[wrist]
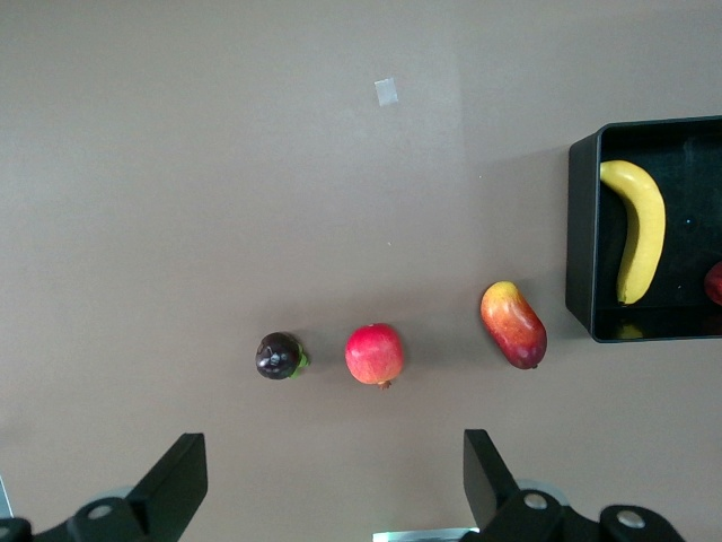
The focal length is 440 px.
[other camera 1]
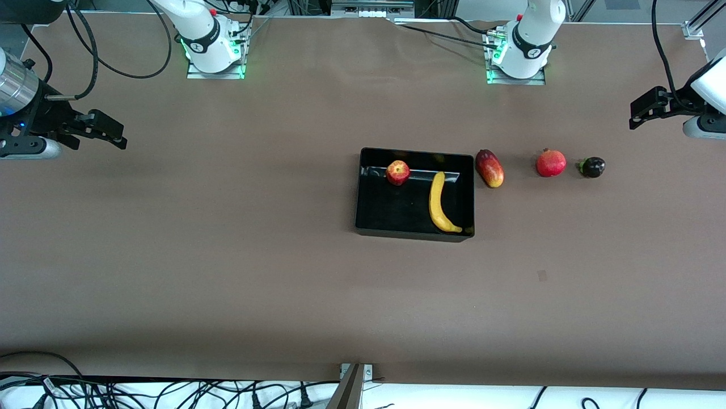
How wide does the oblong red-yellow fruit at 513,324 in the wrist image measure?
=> about 0.060 m
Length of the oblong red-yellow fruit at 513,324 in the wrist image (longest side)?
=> about 0.114 m
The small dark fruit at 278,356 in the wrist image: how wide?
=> about 0.066 m
